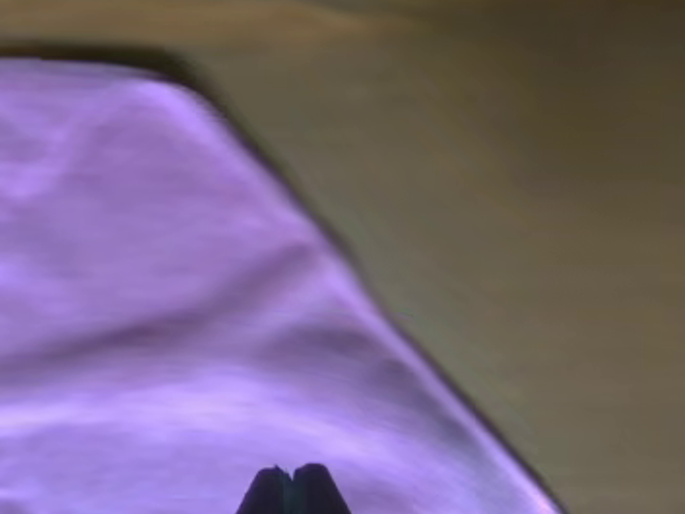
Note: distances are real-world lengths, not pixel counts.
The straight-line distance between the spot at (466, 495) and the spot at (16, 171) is 18.8 cm.
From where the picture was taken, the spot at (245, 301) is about 20.8 cm away.
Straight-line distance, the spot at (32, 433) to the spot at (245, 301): 9.8 cm.
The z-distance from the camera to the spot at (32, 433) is 22.1 cm.
